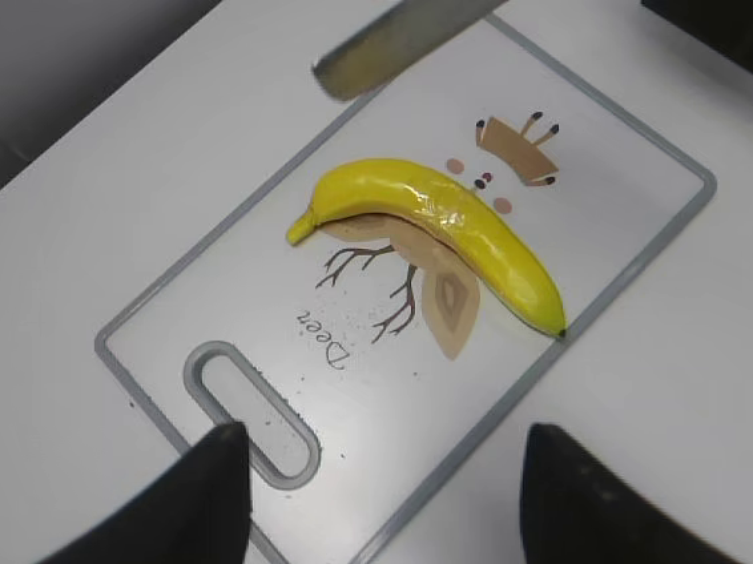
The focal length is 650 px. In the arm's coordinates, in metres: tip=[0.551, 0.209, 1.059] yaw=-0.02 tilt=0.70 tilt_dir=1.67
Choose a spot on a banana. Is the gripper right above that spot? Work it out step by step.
Banana: pixel (411, 192)
Where the gripper would land: (421, 511)
Gap right in the image ≈ -0.004 m
Gap up in the image ≈ 0.188 m
Image right, in the arm's axes = (cos(yaw), sin(yaw)) = (cos(-0.02), sin(-0.02)) = (1.000, -0.020)
Image up, in the arm's axes = (-sin(yaw), cos(yaw)) = (0.020, 1.000)
Move = gap right × image right + gap up × image up = -0.004 × (1.000, -0.020) + 0.188 × (0.020, 1.000) = (0.000, 0.188) m
Goal = tip + move = (0.551, 0.209) + (0.000, 0.188) = (0.551, 0.397) m
Length of the move = √(0.000² + 0.188²) = 0.188 m
Lined up (within 0.02 m)? 0.188 ≥ 0.02, so no
